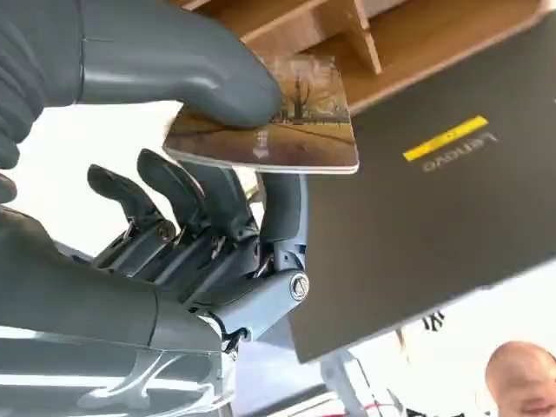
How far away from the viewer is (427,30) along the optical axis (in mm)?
227

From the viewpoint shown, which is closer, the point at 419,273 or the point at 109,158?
the point at 419,273

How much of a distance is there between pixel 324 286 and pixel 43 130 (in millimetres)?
279

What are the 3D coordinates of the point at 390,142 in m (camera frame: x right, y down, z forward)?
(0.108, -0.063, 0.363)

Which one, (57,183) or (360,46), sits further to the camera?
(57,183)

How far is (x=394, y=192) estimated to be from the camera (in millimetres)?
319

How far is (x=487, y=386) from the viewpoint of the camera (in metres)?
0.695

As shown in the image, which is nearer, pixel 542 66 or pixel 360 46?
pixel 360 46

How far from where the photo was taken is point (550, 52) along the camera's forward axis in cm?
34.0

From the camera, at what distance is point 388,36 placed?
0.236 m

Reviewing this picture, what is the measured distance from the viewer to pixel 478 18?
0.717 ft

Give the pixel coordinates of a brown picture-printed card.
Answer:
(288, 130)

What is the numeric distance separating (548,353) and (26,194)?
0.887m

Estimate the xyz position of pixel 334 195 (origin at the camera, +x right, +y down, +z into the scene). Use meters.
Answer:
(0.053, -0.012, 0.350)

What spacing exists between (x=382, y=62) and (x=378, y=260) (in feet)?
0.453

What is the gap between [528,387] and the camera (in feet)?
2.012

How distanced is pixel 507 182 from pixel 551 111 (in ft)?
0.258

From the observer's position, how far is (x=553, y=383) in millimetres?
622
